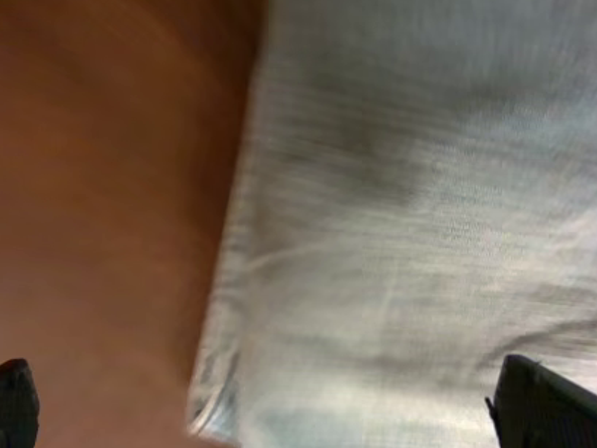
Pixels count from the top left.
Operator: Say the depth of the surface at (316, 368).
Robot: 13.7 cm
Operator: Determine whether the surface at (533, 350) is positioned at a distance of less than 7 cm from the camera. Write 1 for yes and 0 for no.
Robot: 0
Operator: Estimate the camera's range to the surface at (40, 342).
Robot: 16.4 cm
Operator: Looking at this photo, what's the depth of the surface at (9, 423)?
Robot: 8.3 cm
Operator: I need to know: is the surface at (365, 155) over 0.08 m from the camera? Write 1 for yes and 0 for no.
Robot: 1
